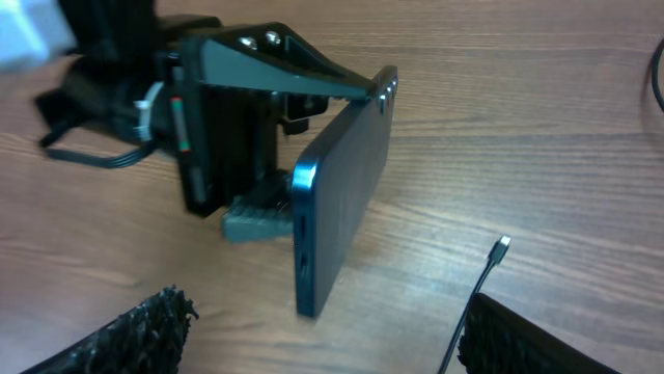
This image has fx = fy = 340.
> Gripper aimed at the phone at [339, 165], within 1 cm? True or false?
False
